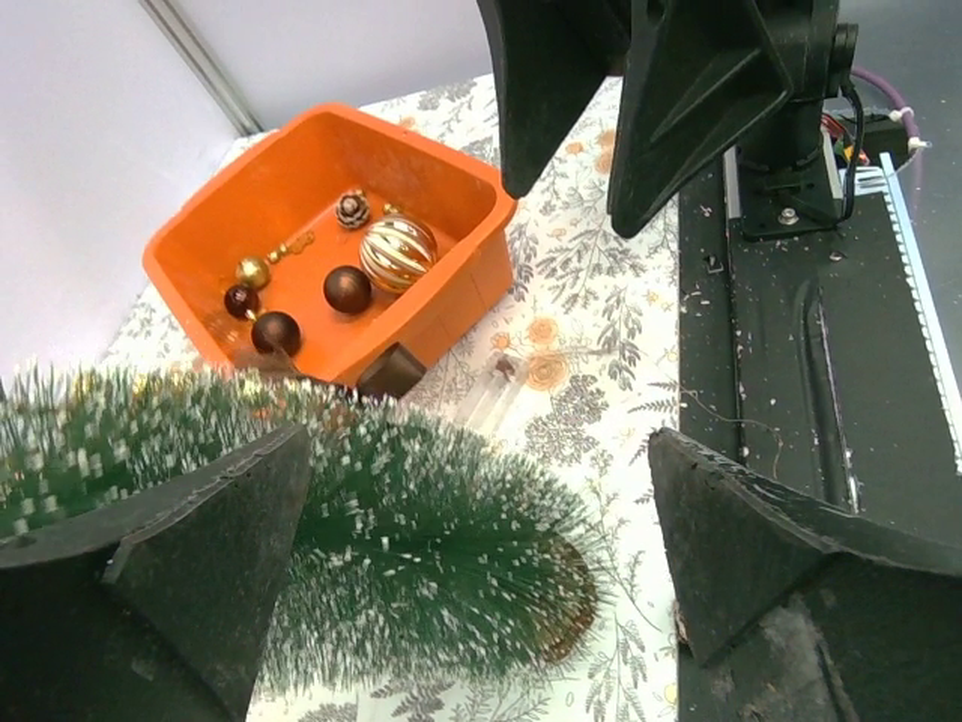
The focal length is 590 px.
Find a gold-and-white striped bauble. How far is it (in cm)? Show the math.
Pixel: (399, 247)
Endpoints: (368, 275), (424, 227)
Apparent span = √((424 − 368)² + (275 − 227)²) = 74 px
Real span ≈ 7.0 cm
Distance = focal length × real span ÷ apparent span = 590 × 7.0 ÷ 74 = 55.8 cm
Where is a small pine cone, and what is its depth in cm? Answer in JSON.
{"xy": [352, 211], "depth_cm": 67.6}
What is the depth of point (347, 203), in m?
0.675
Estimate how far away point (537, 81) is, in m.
0.285
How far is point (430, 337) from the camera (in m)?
0.494
